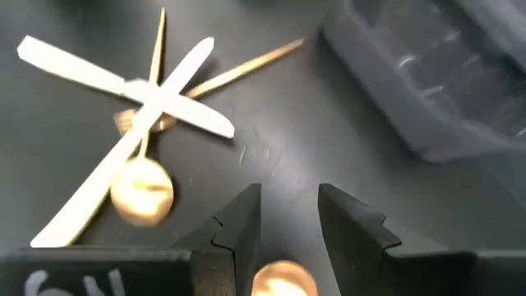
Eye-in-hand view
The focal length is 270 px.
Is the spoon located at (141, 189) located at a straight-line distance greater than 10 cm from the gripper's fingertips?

Yes.

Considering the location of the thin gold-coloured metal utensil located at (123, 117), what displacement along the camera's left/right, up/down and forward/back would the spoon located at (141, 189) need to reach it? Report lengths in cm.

2.9 cm left, 6.0 cm up and 2.6 cm forward.

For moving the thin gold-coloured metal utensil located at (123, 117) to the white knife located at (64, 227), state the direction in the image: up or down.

Down.

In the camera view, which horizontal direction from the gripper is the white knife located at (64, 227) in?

Left.

